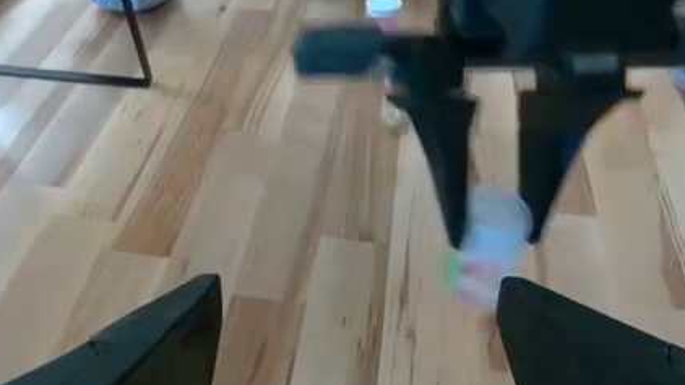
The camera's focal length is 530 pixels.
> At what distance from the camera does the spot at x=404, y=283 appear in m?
About 0.306 m.
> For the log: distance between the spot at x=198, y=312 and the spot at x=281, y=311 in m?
About 0.212 m.
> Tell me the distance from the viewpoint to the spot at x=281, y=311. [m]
About 0.293 m.
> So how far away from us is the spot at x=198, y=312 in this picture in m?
About 0.086 m.
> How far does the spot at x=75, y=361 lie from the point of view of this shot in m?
About 0.065 m.
